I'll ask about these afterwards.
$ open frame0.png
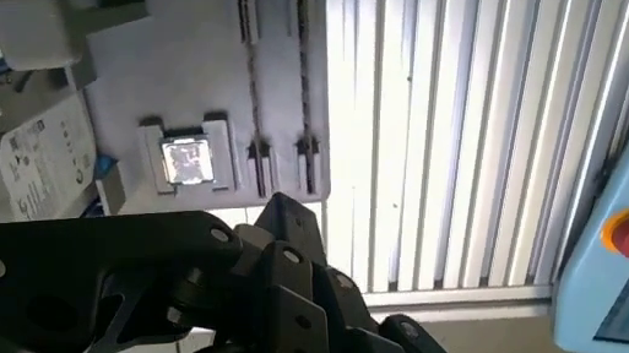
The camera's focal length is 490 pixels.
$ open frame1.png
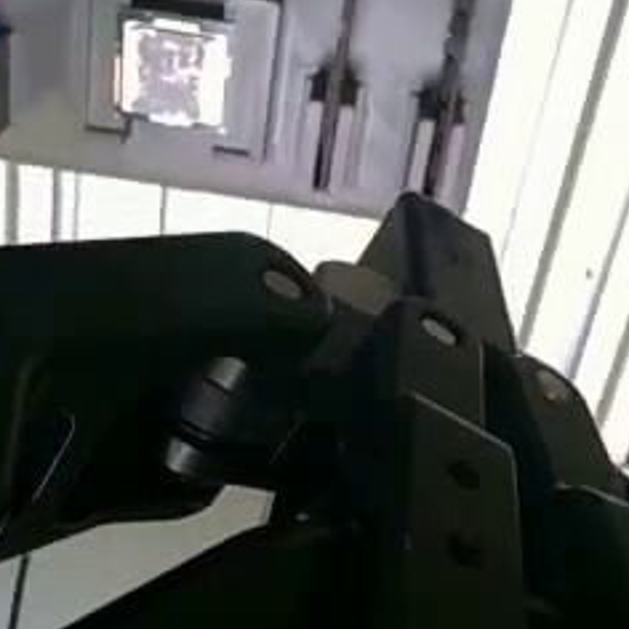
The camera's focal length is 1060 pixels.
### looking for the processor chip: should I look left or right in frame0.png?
left

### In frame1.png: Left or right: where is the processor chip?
left

